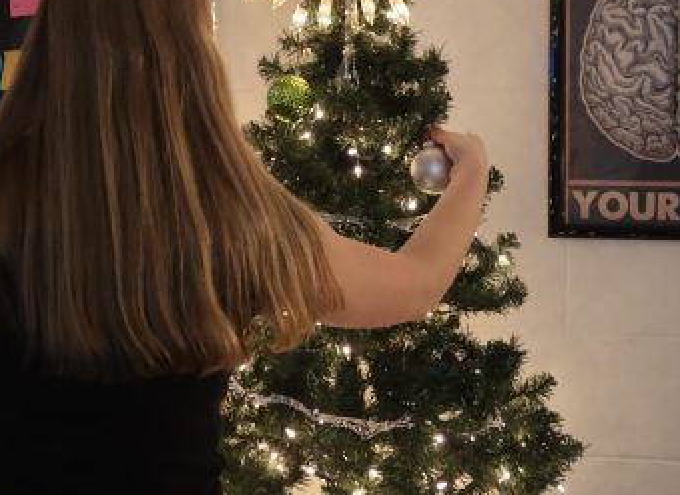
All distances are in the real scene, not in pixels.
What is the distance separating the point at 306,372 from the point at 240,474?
20cm

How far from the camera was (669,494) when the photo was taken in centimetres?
265

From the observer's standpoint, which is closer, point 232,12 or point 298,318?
point 298,318

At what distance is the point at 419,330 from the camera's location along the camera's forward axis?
2.12 metres

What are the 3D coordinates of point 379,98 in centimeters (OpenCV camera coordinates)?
(6, -23, 210)

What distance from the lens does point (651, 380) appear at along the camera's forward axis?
2636mm

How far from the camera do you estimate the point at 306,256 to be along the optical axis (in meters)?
1.39

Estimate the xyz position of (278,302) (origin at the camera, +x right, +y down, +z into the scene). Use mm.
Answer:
(-62, 55, 1362)

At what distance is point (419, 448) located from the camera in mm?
2061

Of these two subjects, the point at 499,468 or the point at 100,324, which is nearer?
the point at 100,324

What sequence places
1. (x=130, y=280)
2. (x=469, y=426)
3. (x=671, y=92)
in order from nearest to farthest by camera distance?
1. (x=130, y=280)
2. (x=469, y=426)
3. (x=671, y=92)

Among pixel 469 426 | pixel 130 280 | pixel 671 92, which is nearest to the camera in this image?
pixel 130 280

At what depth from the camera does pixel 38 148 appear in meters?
1.30

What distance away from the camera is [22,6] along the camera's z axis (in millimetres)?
2781

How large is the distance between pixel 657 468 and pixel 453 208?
1.17 meters

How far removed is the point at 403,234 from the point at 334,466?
380 millimetres

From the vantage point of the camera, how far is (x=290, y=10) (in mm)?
2743

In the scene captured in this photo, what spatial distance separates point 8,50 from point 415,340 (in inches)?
46.7

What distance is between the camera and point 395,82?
2.10 meters

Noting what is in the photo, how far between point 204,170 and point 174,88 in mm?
86

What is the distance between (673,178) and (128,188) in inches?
61.3

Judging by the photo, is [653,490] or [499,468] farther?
[653,490]

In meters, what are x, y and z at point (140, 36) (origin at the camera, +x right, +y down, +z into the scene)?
(-0.20, -0.21, 1.34)
